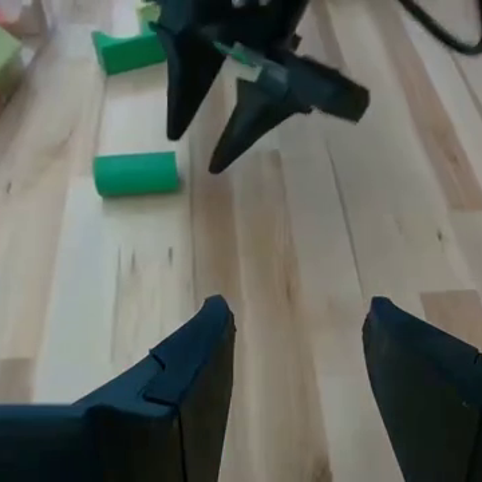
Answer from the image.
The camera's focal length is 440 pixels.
[request] How long is the green cylinder in actual size?
1: 10.8 centimeters
2: 3.5 centimeters
3: 6.1 centimeters
[reply] 3
[request] What's the minimum gripper opening that fits around the green cylinder?
1: 1.7 centimeters
2: 1.0 centimeters
3: 3.1 centimeters
[reply] 3
